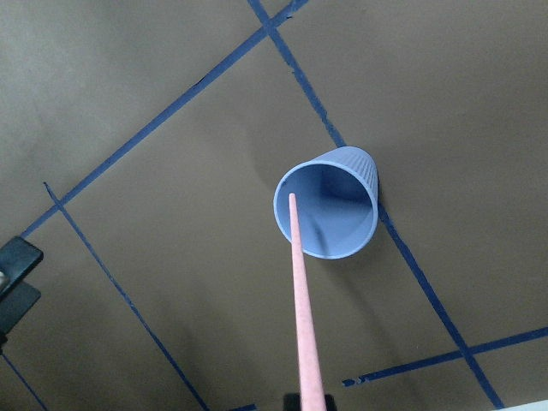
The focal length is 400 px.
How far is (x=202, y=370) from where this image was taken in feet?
1.919

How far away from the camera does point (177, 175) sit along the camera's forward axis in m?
0.478

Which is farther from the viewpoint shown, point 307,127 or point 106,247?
point 106,247

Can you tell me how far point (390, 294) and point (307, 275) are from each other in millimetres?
94

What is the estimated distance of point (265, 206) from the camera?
0.451m

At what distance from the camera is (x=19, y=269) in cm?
27.5

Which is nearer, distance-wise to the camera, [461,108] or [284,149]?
[461,108]

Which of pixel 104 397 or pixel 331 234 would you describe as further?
pixel 104 397

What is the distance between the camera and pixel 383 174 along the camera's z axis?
1.284 ft

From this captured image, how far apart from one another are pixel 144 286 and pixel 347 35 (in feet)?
1.390

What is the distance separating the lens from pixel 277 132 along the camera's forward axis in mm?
414

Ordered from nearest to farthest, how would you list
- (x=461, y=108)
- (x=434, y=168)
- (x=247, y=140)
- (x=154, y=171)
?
1. (x=461, y=108)
2. (x=434, y=168)
3. (x=247, y=140)
4. (x=154, y=171)

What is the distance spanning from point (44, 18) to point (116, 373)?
543mm

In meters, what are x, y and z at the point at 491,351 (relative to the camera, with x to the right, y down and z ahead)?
(0.228, 0.155, 0.416)

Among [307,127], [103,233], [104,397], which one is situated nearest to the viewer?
[307,127]

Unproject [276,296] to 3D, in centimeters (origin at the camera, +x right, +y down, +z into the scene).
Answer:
(0.2, 11.5, 49.0)

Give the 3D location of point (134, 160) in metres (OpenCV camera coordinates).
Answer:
(-0.174, -0.054, 0.492)

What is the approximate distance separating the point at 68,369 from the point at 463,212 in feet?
2.318

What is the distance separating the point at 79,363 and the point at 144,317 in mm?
213

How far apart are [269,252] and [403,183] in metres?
0.175

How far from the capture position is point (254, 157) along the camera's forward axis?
43.3cm

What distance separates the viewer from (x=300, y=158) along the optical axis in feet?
1.364

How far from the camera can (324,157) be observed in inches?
12.61
